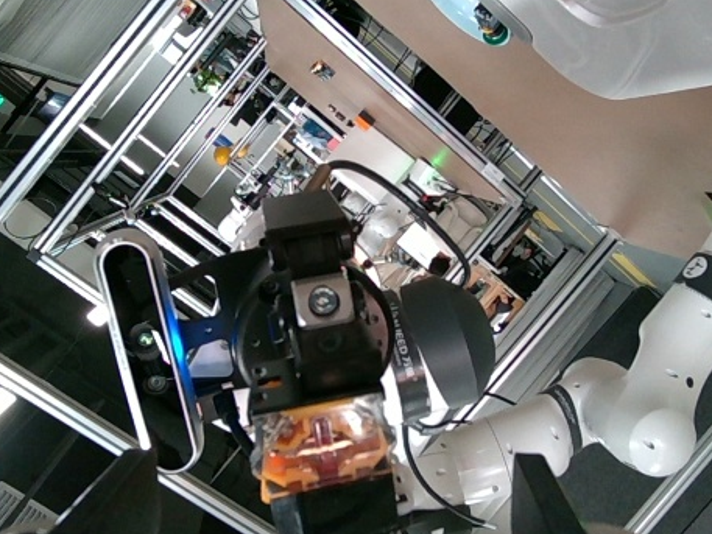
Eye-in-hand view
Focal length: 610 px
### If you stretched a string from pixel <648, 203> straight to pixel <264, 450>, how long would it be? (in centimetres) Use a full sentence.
The actual distance between pixel <648, 203> and pixel <264, 450> is close to 104.3 cm.

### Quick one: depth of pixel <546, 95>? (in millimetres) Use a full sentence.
Pixel <546, 95> sits 1020 mm from the camera.

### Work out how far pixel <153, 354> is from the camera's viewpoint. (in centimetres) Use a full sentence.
The camera sees pixel <153, 354> at a depth of 31.9 cm.

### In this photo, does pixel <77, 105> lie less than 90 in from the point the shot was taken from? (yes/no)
Yes

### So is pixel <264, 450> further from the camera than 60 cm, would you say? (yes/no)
No

